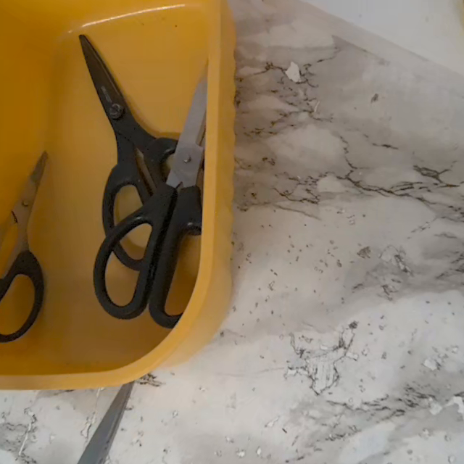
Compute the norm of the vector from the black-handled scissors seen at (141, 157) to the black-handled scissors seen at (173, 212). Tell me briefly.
About 0.048 meters, straight-line.
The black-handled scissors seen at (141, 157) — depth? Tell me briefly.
Roughly 0.284 meters.
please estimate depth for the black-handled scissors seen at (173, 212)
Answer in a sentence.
The camera is 0.257 meters from the black-handled scissors seen at (173, 212).
